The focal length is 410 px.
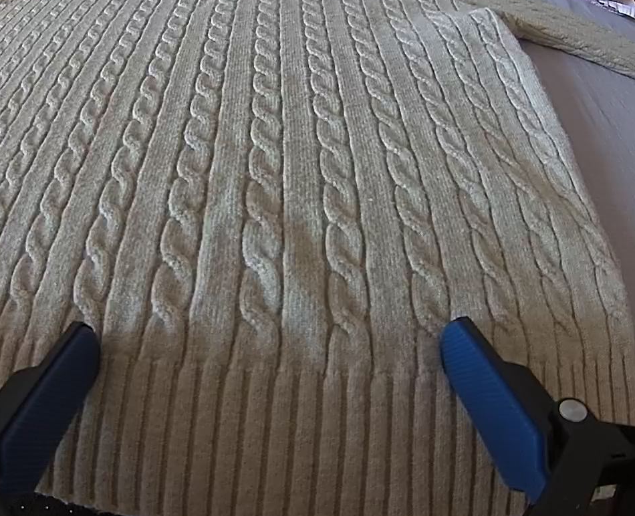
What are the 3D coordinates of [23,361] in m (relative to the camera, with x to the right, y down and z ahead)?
(-0.090, 0.035, 0.101)

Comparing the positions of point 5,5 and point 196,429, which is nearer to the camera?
point 196,429

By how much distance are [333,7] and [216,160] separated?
0.16 m

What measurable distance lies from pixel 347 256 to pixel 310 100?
0.278ft

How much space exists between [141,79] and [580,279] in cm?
22.1

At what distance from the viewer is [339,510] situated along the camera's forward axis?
0.315 feet

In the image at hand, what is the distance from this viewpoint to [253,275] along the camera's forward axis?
0.13 m

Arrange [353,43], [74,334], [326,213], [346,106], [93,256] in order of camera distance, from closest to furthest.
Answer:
[74,334] → [93,256] → [326,213] → [346,106] → [353,43]

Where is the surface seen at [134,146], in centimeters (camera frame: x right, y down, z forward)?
(-7.6, -4.6, 15.4)

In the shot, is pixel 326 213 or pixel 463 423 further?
pixel 326 213

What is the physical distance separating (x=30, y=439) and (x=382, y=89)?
198 millimetres

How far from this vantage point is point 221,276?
5.05 inches

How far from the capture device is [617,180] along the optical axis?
181 millimetres

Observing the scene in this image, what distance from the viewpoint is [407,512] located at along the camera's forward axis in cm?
9.6

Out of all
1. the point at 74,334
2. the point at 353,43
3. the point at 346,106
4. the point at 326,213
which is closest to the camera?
the point at 74,334

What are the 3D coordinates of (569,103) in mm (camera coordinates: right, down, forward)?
(166, -93, 216)

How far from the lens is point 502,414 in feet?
0.27

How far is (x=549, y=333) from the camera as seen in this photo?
0.416 feet

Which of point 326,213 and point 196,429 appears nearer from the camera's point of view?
point 196,429

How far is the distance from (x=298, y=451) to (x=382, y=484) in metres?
0.03

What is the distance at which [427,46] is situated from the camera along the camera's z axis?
218mm

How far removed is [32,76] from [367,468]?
25.4cm

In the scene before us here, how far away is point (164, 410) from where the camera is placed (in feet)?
0.34
